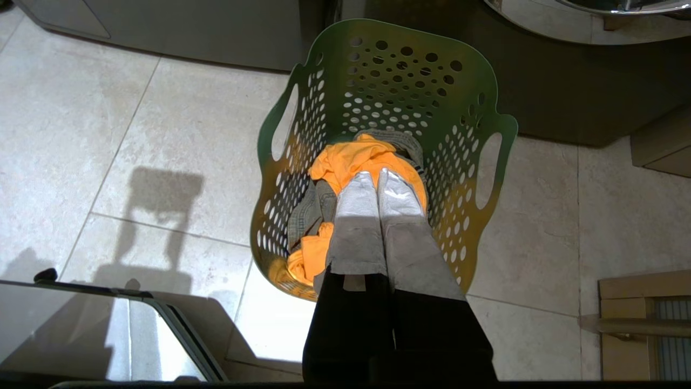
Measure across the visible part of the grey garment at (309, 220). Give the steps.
True size: about 14.2 cm
Opposite edges: (292, 252), (329, 185)
Apparent size = sqrt((329 - 292)^2 + (252 - 185)^2) = 77 px
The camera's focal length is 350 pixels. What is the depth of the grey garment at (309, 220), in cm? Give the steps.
Depth = focal length * true size / apparent size = 350 * 14.2 / 77 = 64.5 cm
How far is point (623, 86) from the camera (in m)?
0.648
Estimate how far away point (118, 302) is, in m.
0.424
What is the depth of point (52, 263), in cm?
68.2
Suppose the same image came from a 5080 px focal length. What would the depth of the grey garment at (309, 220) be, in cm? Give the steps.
Depth = focal length * true size / apparent size = 5080 * 14.2 / 77 = 936.8 cm
